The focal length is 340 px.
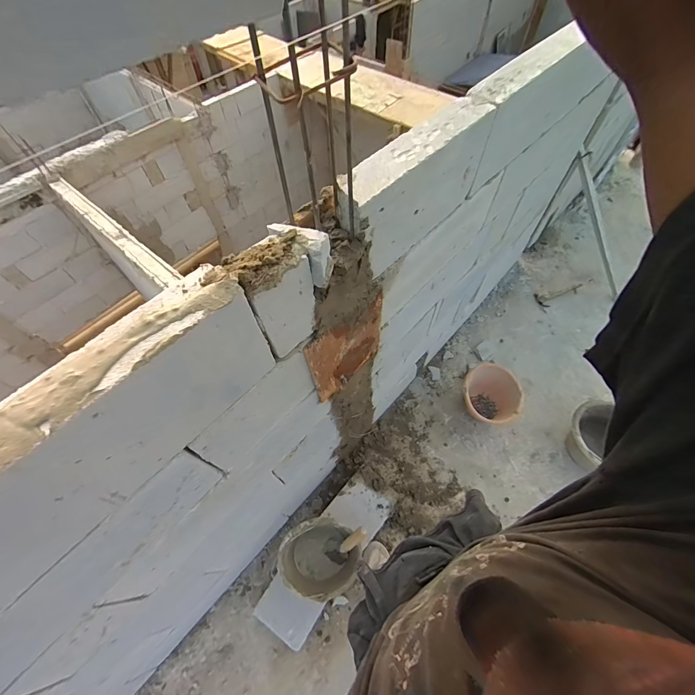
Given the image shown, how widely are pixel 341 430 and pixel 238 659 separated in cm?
88.6

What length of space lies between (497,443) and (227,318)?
4.861ft

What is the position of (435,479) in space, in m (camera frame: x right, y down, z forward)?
(0.383, 0.577, 1.492)

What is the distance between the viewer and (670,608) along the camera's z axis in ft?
0.508

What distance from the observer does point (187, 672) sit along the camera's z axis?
46.66 inches

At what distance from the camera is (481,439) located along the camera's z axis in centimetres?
156.6

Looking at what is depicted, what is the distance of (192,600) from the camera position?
1079 millimetres

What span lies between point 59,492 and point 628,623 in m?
0.511

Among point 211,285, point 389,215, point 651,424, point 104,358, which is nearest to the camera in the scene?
point 651,424

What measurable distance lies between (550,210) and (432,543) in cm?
228.1

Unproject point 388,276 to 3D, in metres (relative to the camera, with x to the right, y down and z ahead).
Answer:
(0.086, -0.149, 0.718)

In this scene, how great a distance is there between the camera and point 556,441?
1.543 m

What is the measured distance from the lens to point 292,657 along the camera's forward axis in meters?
1.212

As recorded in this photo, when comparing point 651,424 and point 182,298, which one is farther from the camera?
point 182,298

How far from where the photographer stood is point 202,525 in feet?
2.422

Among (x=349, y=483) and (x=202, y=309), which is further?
(x=349, y=483)

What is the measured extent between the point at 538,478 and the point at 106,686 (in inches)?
64.42

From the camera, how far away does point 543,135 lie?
94.1cm

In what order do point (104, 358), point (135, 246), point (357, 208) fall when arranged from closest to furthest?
point (104, 358), point (357, 208), point (135, 246)

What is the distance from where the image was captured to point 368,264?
0.633 meters

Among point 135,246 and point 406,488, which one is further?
point 135,246

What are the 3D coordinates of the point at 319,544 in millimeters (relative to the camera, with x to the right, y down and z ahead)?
(-103, 718, 1248)

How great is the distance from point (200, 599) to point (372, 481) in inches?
27.70
